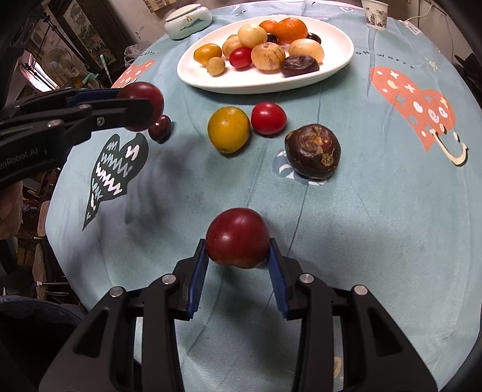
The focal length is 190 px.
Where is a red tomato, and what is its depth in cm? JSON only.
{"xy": [238, 234], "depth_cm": 9.9}
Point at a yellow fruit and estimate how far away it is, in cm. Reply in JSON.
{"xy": [228, 125], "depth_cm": 14.1}
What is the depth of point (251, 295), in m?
0.12
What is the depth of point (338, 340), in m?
0.09
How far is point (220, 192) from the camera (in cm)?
15.7
